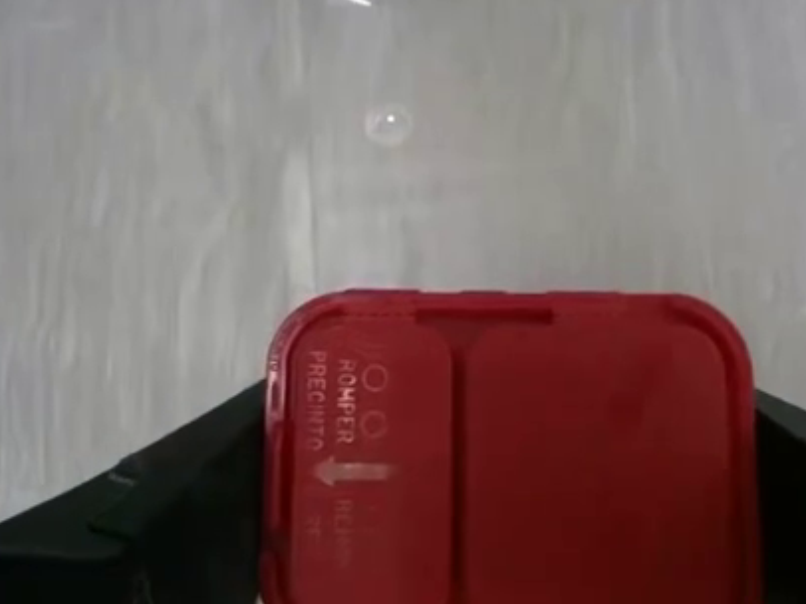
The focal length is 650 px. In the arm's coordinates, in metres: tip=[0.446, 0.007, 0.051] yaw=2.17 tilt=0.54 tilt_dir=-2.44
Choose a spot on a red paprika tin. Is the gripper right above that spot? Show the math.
Red paprika tin: pixel (507, 471)
Where the gripper would land: (508, 409)
Gap right in the image ≈ -0.001 m
Gap up in the image ≈ -0.008 m
Image right, in the arm's axes = (cos(yaw), sin(yaw)) = (cos(2.17), sin(2.17)) = (-0.564, 0.826)
Image up, in the arm's axes = (-sin(yaw), cos(yaw)) = (-0.826, -0.564)
Move = gap right · image right + gap up · image up = -0.001 · (-0.564, 0.826) + (-0.008) · (-0.826, -0.564) = (0.007, 0.004) m
Goal = tip + move = (0.446, 0.007) + (0.007, 0.004) = (0.453, 0.011) m
Length of the move = √(0.007² + 0.004²) = 0.008 m
Lined up (within 0.02 m)? 0.008 < 0.02, so yes
